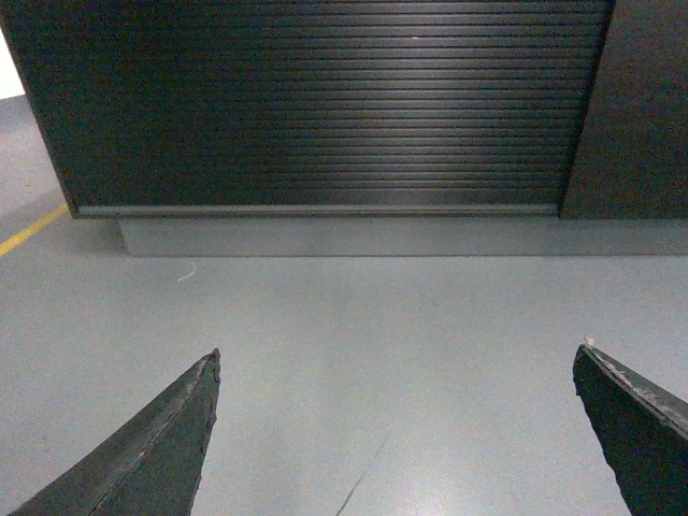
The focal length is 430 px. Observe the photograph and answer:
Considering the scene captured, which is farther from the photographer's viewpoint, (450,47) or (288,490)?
(450,47)

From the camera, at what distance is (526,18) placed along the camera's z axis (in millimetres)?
950

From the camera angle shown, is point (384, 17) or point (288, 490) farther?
point (384, 17)

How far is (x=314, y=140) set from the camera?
3.533ft

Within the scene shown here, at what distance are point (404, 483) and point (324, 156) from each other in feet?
2.501

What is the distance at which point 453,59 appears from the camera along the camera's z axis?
3.246 ft

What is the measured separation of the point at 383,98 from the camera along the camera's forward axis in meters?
1.035

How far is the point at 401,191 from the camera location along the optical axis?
44.74 inches

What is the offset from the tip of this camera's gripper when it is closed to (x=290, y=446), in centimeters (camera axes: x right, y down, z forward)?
(-11.6, 28.5, 63.3)

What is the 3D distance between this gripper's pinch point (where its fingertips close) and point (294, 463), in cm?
68.9

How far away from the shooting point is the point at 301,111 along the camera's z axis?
1044 millimetres

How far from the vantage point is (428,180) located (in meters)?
1.120

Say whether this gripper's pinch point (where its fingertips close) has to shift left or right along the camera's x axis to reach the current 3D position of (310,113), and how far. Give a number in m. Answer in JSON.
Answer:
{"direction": "left", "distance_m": 0.115}

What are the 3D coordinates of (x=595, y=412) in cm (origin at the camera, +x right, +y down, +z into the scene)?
(5.0, 3.1, 9.0)

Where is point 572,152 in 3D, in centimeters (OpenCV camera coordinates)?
(55.0, -28.7, 108.3)

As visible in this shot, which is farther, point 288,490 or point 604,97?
point 604,97

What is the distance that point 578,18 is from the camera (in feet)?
3.110

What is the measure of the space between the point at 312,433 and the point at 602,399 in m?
0.734

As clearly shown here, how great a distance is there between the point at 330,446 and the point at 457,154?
2.473ft

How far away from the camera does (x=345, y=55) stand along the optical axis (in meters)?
0.983

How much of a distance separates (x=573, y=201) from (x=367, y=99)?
595 mm

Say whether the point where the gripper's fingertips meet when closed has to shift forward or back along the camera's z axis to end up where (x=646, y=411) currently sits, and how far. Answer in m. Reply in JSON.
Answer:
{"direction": "back", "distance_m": 0.026}

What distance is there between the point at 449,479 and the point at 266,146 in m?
0.840

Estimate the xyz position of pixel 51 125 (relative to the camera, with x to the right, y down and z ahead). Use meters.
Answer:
(-0.744, -0.347, 1.054)
